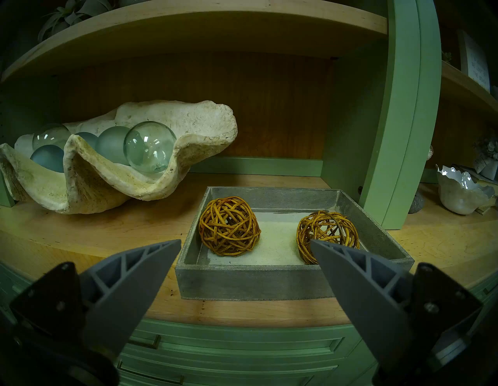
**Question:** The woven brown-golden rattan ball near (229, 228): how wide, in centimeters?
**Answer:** Roughly 8 centimeters.

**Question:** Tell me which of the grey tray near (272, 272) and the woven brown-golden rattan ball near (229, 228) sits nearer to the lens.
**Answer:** Going with the grey tray.

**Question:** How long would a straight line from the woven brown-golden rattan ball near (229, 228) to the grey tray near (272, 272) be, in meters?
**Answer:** Straight line: 0.07 meters.

